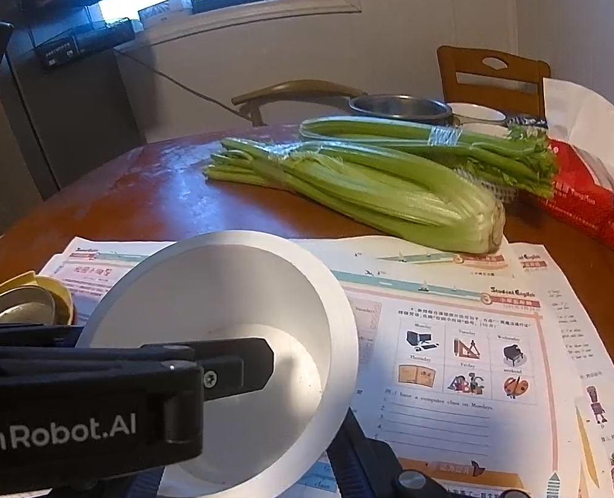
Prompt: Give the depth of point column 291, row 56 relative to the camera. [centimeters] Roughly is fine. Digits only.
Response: 124

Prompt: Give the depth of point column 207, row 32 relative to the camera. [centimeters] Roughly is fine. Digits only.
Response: 118

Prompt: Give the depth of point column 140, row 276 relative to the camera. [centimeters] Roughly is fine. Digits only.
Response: 14

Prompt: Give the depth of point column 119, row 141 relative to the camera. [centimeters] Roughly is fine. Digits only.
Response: 123

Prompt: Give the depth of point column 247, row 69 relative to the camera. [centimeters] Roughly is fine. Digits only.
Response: 127

